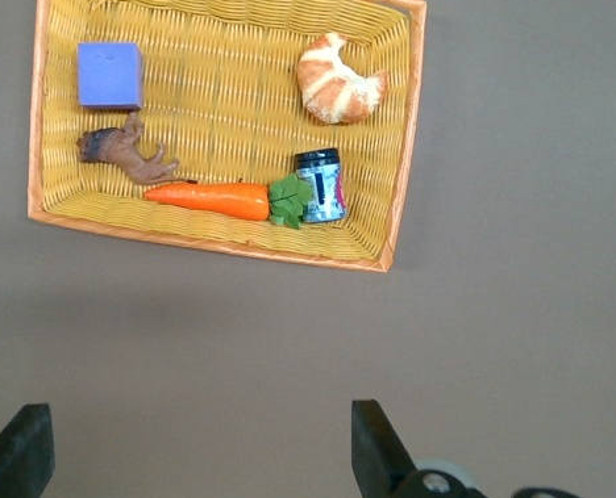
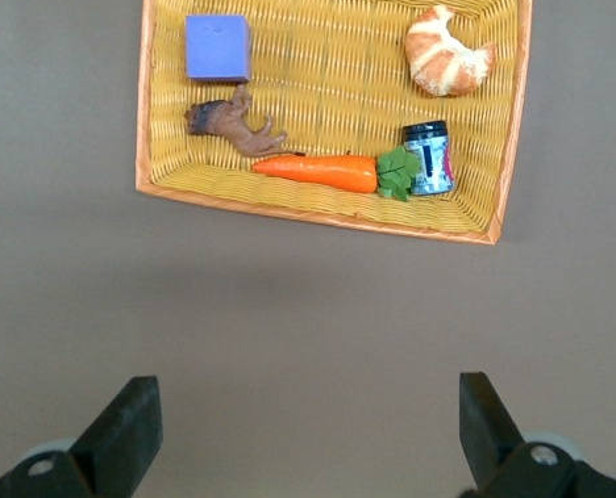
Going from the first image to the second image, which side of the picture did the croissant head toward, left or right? right
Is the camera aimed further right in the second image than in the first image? no
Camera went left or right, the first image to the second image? left
